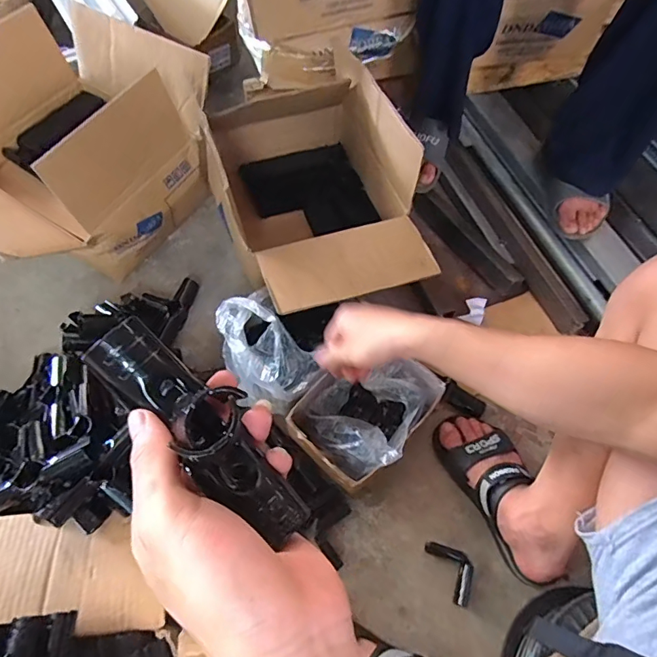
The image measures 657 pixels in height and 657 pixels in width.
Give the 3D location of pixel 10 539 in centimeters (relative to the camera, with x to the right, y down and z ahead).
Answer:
(-37.3, 24.8, 53.6)

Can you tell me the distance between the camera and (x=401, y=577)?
0.639 m

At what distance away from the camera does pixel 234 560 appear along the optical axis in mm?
177

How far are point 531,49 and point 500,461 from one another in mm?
798

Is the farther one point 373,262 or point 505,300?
point 505,300

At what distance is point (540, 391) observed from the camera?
0.389 meters

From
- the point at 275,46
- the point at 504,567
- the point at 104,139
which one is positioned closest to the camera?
the point at 504,567

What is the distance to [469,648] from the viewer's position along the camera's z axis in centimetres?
60.1

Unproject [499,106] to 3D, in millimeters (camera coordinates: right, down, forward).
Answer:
(378, -491, 1007)

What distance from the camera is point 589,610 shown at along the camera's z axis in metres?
0.539

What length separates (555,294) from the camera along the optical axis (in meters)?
0.829

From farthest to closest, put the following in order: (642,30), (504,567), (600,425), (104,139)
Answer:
(104,139) > (504,567) > (642,30) > (600,425)

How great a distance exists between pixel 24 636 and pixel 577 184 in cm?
98.2

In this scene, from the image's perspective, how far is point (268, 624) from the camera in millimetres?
171

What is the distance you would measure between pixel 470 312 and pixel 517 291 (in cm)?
10.5

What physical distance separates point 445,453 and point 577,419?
0.329 metres

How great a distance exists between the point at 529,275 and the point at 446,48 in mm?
419

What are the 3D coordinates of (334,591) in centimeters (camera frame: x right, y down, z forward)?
(0.3, 11.6, 20.2)

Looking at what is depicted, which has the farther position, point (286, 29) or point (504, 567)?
point (286, 29)

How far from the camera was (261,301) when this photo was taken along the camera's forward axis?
0.720 metres

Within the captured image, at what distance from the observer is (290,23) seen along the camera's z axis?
778 millimetres

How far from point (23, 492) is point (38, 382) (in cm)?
26.7

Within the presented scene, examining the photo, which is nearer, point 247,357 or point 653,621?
point 653,621
